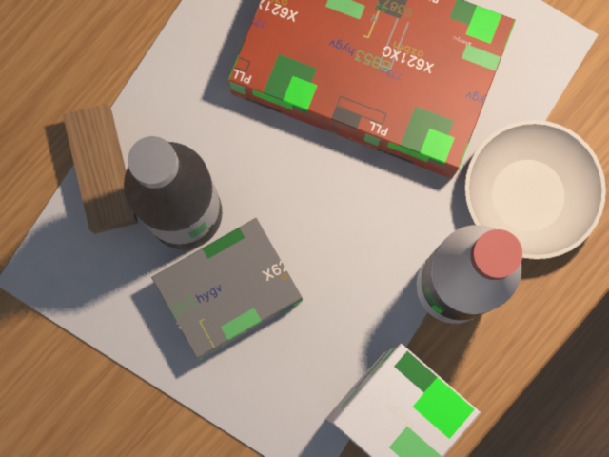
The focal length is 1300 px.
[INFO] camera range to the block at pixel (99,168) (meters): 1.015
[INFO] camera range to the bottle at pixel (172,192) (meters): 0.853
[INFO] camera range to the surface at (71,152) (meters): 1.017
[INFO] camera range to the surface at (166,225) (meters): 0.894
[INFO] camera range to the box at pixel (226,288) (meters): 0.994
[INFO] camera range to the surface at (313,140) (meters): 1.045
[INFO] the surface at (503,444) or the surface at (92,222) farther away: surface at (503,444)
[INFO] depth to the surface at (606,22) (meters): 1.061
